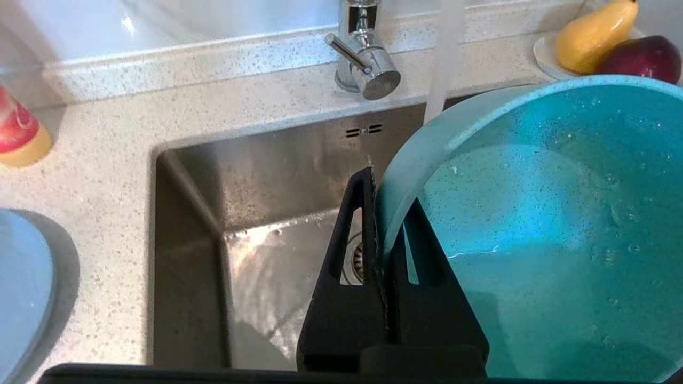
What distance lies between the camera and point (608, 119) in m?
0.11

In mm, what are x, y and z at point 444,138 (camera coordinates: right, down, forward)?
(27, -15, 90)

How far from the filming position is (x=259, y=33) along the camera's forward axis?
42.5cm

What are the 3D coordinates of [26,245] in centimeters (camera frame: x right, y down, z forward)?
(-27.5, 4.2, 29.9)

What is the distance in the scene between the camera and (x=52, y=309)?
288 millimetres

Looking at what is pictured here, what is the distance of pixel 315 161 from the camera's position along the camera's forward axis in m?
0.48

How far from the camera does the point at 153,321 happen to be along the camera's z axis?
29.0 cm

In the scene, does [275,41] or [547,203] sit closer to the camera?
[547,203]

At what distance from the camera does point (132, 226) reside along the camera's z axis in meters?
0.33

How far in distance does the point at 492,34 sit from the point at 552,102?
1.509 feet

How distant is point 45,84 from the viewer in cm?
39.9

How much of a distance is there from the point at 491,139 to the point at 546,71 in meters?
0.42

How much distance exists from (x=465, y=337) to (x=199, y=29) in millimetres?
445

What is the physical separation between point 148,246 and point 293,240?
256 millimetres

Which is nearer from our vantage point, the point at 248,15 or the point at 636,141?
the point at 636,141

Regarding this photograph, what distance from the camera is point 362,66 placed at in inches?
13.58

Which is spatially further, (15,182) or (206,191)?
(206,191)

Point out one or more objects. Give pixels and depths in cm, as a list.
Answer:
- grey-blue plate (22,298): 27.7 cm
